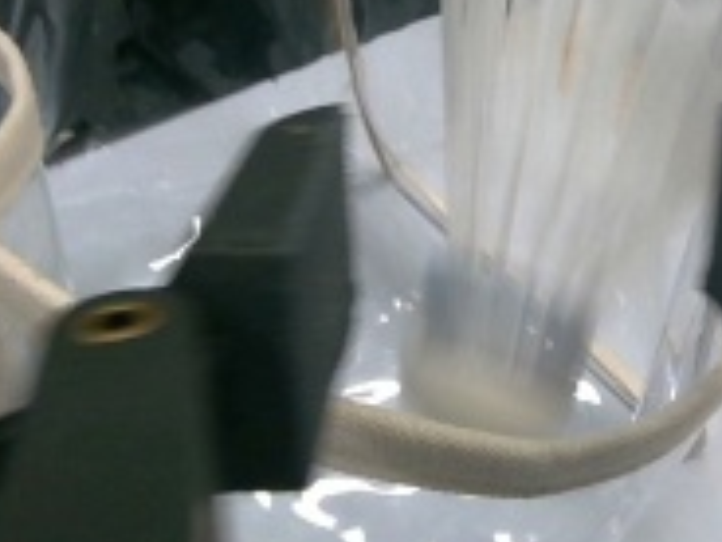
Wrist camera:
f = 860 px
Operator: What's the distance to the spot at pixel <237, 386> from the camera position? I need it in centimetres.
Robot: About 8.3 centimetres.
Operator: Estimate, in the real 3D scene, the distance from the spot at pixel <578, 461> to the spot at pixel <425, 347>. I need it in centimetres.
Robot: About 27.2 centimetres.
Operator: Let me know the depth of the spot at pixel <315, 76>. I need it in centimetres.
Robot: About 50.6 centimetres.
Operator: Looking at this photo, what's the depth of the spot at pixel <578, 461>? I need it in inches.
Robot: About 3.5 inches.
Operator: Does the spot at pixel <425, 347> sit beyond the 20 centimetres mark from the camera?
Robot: Yes.
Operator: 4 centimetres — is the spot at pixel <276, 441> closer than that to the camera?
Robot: No.
